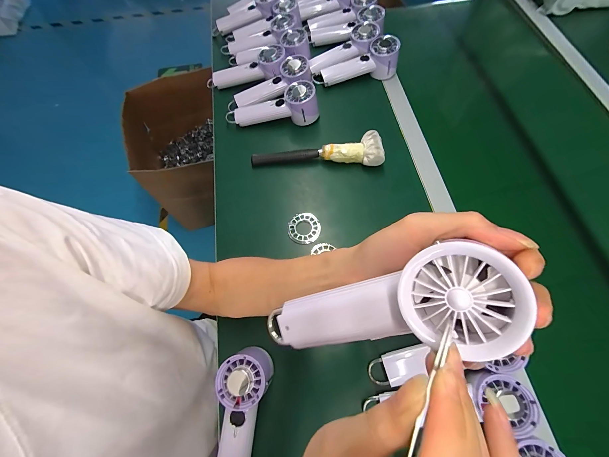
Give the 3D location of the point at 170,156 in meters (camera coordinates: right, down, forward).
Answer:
(-0.634, -0.341, 1.245)

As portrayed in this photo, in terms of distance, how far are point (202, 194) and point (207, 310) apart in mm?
748

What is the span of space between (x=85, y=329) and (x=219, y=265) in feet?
0.51

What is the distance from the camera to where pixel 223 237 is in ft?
1.57

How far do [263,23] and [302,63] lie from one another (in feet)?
0.78

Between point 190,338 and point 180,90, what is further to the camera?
point 180,90

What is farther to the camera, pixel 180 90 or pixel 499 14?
pixel 180 90

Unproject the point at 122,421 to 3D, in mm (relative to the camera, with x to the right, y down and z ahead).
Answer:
(-148, 157, 214)

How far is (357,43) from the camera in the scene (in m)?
0.61

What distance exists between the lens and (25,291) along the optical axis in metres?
0.18

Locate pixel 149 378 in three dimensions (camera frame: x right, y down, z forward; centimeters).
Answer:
(-15.1, 14.7, 25.8)

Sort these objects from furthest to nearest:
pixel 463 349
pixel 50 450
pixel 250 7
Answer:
1. pixel 250 7
2. pixel 50 450
3. pixel 463 349

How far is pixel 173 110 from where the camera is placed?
114.1 cm

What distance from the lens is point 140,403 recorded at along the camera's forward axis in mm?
237

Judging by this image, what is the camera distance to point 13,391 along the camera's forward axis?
0.525 feet

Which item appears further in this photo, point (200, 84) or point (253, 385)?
point (200, 84)

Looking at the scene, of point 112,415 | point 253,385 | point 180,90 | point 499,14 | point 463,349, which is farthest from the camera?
point 180,90

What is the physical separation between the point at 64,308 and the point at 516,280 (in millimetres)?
295

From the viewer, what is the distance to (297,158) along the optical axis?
526mm

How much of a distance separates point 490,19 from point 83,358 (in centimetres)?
134.0

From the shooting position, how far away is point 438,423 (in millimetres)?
105

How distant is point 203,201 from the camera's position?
3.479ft

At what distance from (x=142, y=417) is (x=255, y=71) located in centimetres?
63.4
